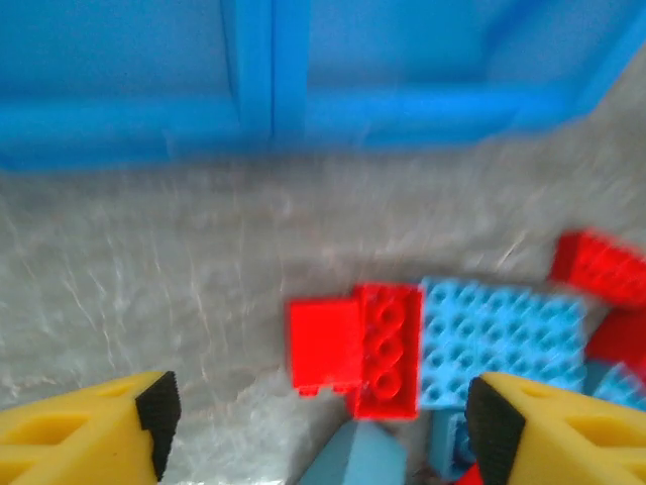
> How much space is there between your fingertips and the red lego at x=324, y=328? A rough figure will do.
9 cm
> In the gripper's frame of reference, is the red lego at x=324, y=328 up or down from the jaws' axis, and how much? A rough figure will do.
4 cm down
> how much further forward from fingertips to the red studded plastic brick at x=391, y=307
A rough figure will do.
10 cm
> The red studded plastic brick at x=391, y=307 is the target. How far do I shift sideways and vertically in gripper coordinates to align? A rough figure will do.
3 cm right, 4 cm down
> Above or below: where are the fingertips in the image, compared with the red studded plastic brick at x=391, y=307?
below
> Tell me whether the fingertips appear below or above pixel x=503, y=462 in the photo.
above
